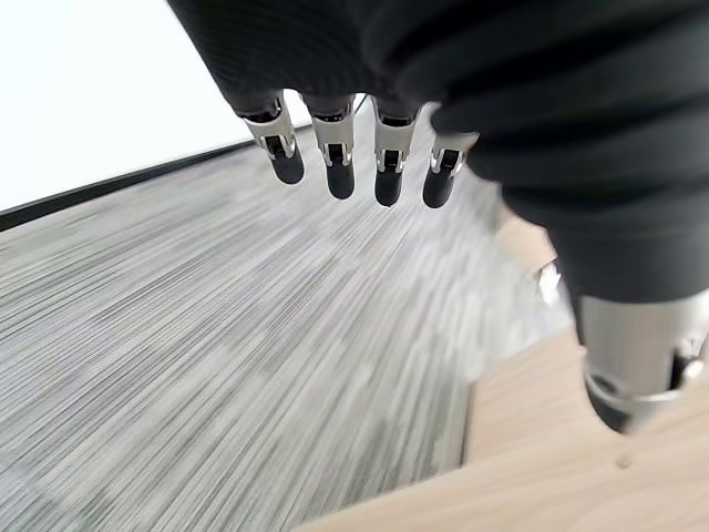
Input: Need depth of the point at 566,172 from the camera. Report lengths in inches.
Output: 2.6
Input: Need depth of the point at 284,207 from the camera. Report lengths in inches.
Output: 45.9
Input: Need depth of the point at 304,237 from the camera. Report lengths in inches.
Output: 44.7
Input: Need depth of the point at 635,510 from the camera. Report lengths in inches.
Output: 10.8
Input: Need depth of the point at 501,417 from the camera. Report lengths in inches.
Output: 38.2
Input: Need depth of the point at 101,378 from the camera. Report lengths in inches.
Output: 23.9
